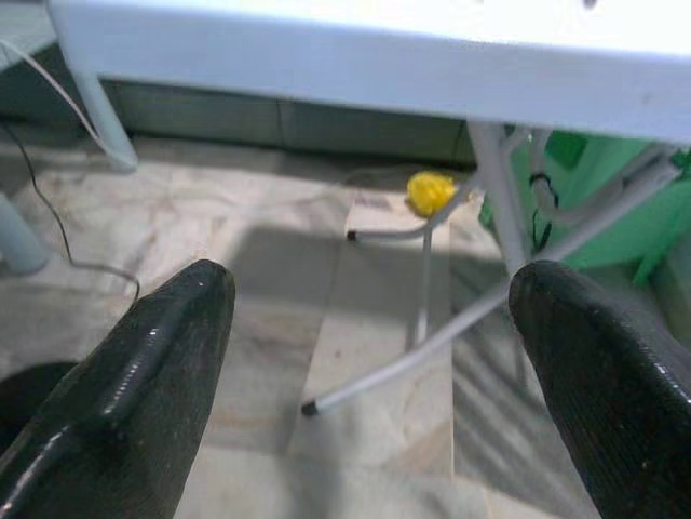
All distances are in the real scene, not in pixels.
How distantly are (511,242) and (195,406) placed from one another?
20.15 inches

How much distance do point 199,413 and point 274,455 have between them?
795 mm

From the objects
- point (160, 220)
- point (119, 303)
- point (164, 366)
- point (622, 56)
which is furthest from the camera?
point (160, 220)

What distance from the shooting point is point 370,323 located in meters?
0.982

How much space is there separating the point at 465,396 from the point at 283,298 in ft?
1.478

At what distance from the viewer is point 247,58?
0.214m

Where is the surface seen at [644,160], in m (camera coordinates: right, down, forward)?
(0.314, -0.095, 0.453)

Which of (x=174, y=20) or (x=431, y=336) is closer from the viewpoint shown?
(x=174, y=20)

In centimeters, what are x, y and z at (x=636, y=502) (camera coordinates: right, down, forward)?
(4.2, 3.6, 6.3)

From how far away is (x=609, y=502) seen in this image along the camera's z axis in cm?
6.8

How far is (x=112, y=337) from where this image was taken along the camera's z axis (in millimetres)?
67

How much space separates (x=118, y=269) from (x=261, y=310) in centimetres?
38.1

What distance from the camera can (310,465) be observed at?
0.782m

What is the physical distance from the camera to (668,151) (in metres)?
0.425

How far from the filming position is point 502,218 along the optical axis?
518 mm

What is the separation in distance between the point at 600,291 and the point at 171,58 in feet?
0.724

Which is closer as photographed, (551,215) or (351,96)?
(351,96)

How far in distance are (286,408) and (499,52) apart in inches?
30.90

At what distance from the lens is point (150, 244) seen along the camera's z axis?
1138 millimetres

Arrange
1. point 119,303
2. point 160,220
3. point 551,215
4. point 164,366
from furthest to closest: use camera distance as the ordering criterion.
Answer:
1. point 160,220
2. point 119,303
3. point 551,215
4. point 164,366

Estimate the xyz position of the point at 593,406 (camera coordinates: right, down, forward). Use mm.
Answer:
(41, 25, 71)

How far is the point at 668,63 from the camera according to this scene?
0.610 feet

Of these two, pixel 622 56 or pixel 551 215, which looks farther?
pixel 551 215
